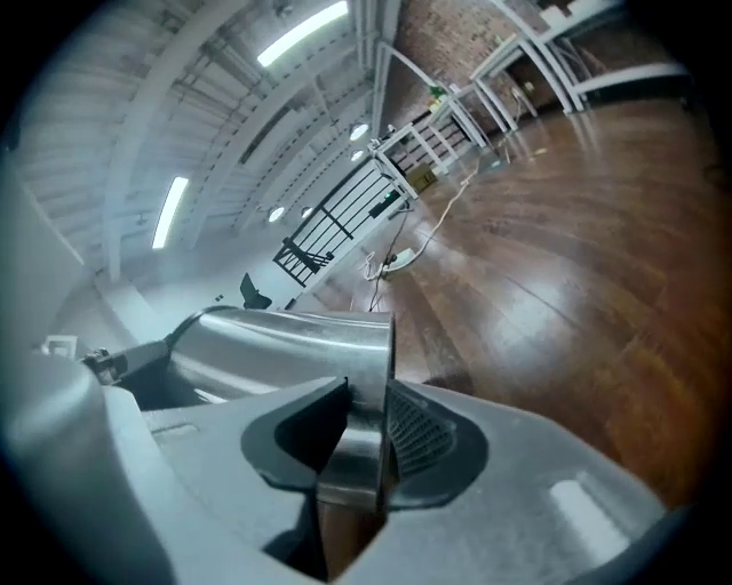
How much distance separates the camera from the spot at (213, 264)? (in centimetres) about 310.9 cm
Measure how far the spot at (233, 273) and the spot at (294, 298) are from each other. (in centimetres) about 176.4 cm
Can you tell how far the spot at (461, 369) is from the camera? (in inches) about 9.8 in
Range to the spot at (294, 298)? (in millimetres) about 4735 mm
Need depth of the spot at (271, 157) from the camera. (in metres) about 3.204 m
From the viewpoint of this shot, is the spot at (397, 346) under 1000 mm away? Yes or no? yes
